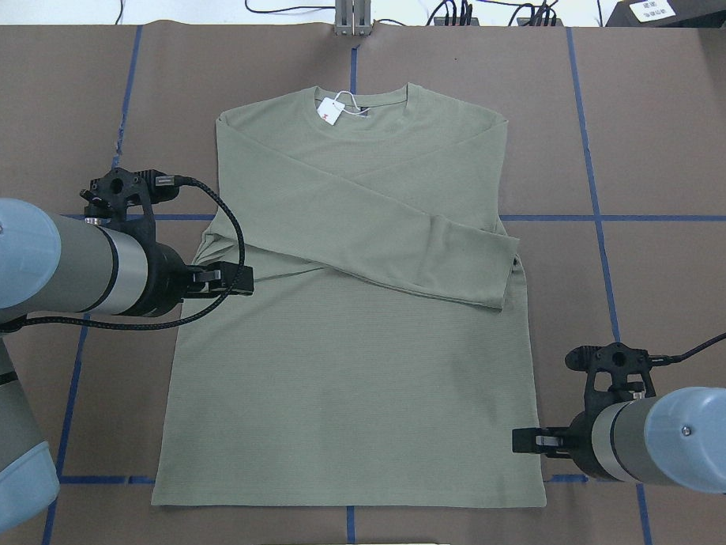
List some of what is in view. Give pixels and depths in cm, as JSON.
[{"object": "aluminium frame post", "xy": [352, 17], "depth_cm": 99.1}]
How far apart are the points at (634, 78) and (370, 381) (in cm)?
73.4
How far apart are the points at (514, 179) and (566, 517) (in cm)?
52.5
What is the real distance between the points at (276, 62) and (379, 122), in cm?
23.3
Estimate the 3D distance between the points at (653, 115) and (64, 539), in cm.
113.3
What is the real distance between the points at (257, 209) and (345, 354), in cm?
27.8
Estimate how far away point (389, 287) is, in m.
0.854
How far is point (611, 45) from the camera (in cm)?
102.9
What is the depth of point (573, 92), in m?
0.988
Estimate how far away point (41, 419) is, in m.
0.445
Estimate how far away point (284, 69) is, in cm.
100.7
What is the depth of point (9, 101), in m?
0.974
